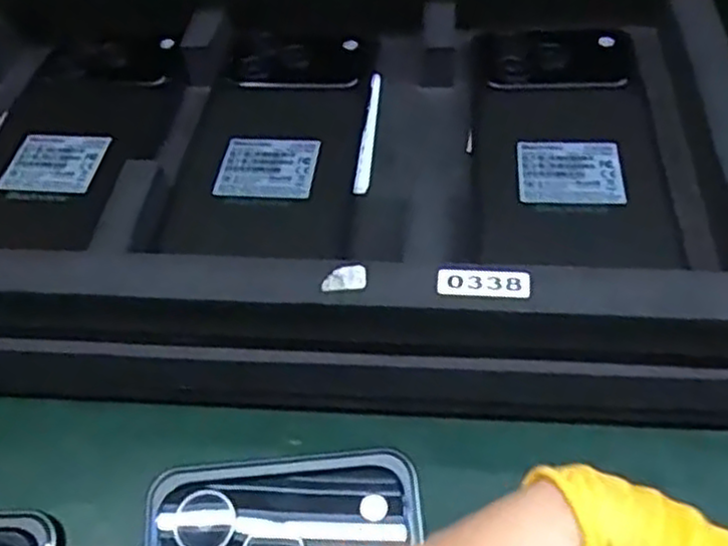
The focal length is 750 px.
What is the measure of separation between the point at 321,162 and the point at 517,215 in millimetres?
87

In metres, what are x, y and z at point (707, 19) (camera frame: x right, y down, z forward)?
(0.156, -0.115, 0.340)

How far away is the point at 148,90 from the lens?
366mm

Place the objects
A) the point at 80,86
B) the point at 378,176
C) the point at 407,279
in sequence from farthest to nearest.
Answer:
the point at 80,86, the point at 378,176, the point at 407,279

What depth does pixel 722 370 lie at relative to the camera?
0.265m

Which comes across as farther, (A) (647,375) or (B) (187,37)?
(B) (187,37)

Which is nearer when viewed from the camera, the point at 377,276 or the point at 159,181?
the point at 377,276

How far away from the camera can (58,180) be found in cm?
32.1

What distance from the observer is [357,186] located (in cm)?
31.4

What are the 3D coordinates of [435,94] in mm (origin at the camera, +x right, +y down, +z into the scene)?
(34, -85, 357)

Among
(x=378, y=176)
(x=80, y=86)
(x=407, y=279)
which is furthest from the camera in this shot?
(x=80, y=86)

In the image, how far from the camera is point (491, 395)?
0.289m

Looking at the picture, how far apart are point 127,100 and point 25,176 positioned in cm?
6.3

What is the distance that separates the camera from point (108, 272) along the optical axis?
268 millimetres

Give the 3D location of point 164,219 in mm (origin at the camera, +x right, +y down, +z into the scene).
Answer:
(-81, -22, 302)

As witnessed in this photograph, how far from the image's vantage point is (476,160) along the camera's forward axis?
317 millimetres

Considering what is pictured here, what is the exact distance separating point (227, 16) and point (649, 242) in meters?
0.237

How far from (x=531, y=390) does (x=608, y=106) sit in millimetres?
132

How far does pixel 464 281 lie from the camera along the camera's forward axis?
252 millimetres

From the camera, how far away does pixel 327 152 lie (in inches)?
12.77

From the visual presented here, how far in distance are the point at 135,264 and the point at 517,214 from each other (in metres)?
0.145

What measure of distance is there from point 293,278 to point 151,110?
5.90 inches

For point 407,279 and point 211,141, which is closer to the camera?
point 407,279
